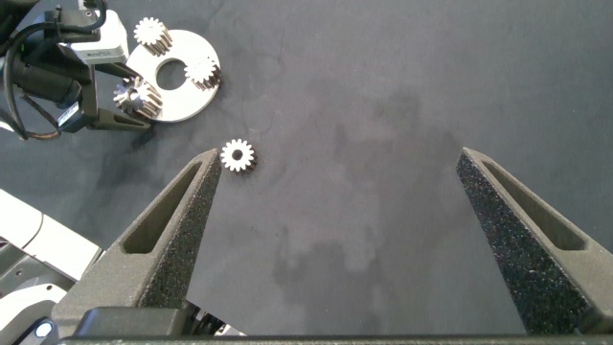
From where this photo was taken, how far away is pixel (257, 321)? Approx. 382mm
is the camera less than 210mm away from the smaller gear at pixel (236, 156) Nope
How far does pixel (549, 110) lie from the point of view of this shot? Approx. 414mm
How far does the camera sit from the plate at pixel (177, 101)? Approx. 432mm
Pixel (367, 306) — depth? Approx. 380mm
